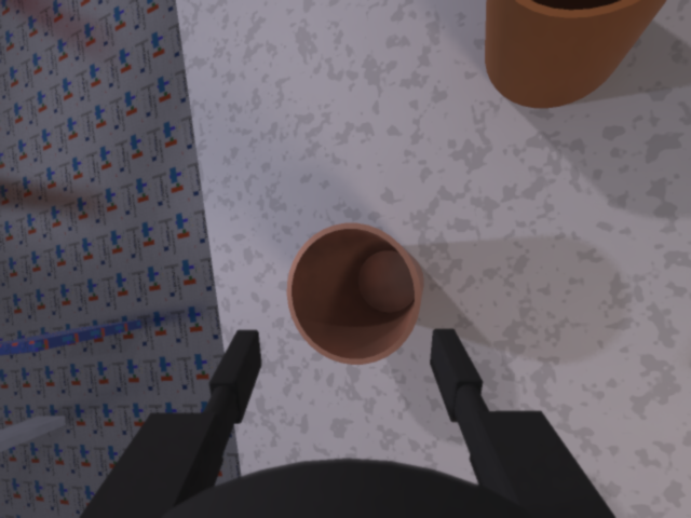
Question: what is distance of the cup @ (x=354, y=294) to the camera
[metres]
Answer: 0.26 m

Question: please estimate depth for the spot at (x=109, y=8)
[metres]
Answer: 1.38 m

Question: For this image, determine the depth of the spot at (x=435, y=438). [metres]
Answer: 0.26 m

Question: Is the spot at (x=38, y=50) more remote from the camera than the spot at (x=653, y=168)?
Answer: yes

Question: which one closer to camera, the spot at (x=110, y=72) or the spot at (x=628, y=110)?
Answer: the spot at (x=628, y=110)

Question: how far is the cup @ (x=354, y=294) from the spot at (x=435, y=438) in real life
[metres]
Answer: 0.12 m

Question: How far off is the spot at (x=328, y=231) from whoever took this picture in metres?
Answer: 0.19 m

